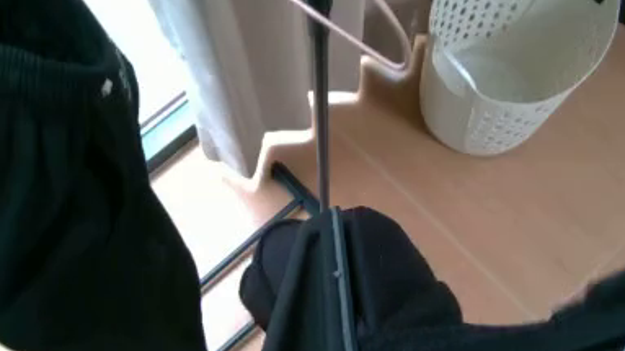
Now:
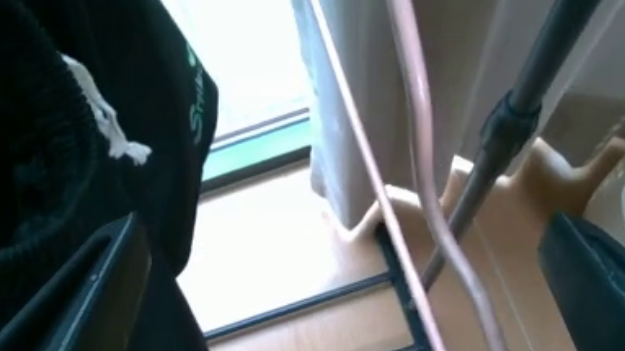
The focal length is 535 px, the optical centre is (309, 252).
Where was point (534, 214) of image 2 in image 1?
[389, 113]
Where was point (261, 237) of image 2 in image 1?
[181, 215]
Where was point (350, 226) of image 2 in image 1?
[249, 174]
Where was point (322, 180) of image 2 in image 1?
[212, 143]
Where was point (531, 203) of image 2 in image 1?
[382, 106]
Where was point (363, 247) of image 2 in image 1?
[267, 189]
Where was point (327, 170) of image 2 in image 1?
[213, 128]
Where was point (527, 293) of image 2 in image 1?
[404, 173]
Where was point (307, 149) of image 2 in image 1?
[192, 128]
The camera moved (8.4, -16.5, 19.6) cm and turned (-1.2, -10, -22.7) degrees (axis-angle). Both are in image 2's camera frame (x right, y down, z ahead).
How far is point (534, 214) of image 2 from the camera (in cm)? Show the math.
Match in image 1: (389, 113)
Lens distortion: small
Without the rotation = (389, 113) rotated by (1.2, 10, 22.7) degrees = (540, 157)
Parallax in y = 157 − 214 = -57 px
Pixels from centre = 157 − 252 = -95 px
Depth = (focal length × move down − pixels from centre × move ahead) ÷ parallax = (535 × (-16.5) − (-95) × 19.6) ÷ (-57) = (-8827.5 − (-1862)) ÷ (-57) = -6965.5 ÷ (-57) = 122.2 cm
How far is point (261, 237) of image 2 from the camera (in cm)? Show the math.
Match in image 1: (181, 215)
Lens distortion: small
Without the rotation = (181, 215) rotated by (1.2, 10, 22.7) degrees = (300, 177)
Parallax in y = 177 − 237 = -60 px
Pixels from centre = 177 − 252 = -75 px
Depth = (focal length × move down − pixels from centre × move ahead) ÷ parallax = (535 × (-16.5) − (-75) × 19.6) ÷ (-60) = (-8827.5 − (-1470)) ÷ (-60) = -7357.5 ÷ (-60) = 122.6 cm
